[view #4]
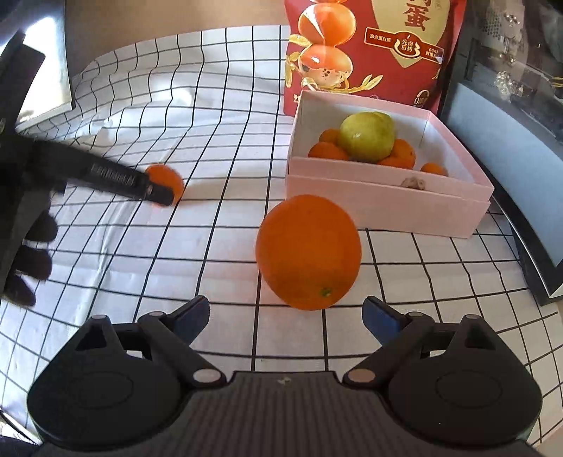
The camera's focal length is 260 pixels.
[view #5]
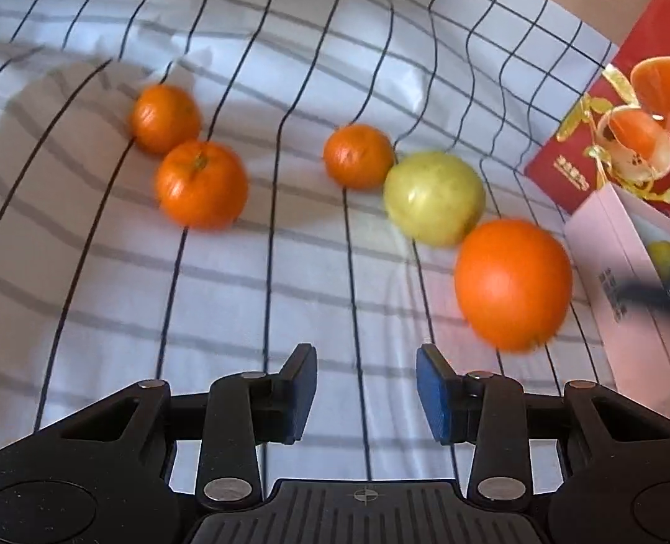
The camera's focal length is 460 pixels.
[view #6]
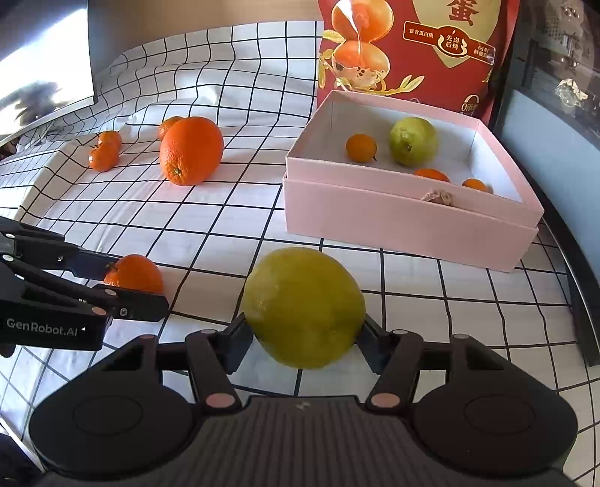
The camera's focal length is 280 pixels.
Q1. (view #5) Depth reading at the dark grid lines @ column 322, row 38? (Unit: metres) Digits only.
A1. 0.313

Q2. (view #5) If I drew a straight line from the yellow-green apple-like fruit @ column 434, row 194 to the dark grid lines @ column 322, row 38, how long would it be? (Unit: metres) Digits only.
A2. 0.155

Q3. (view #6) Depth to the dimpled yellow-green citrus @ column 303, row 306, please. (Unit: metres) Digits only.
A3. 0.105

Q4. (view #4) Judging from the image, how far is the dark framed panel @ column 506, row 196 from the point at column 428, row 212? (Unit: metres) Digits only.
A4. 0.132

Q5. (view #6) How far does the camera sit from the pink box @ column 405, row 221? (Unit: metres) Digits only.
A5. 0.187

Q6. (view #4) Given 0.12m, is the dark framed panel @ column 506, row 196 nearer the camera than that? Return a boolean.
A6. false

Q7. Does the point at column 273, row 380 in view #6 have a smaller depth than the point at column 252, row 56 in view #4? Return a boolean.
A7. true

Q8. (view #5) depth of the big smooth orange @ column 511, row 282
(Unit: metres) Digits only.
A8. 0.232

